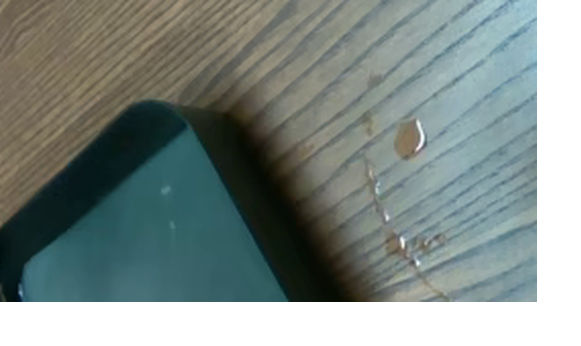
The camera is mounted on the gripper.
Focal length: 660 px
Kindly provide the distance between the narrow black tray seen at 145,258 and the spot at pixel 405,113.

14.8 cm

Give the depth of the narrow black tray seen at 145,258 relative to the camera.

32.9 cm

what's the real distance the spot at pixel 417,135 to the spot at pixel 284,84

6.2 cm

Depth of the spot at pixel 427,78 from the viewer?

24.8 cm

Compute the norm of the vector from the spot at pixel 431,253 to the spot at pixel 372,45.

8.4 cm

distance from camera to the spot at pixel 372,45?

25.8 cm

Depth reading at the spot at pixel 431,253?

25.7 cm

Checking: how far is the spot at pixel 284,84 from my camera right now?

28.2 cm

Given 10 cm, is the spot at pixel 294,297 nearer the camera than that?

no

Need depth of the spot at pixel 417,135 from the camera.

25.3 cm

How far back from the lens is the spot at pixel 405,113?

25.5 cm

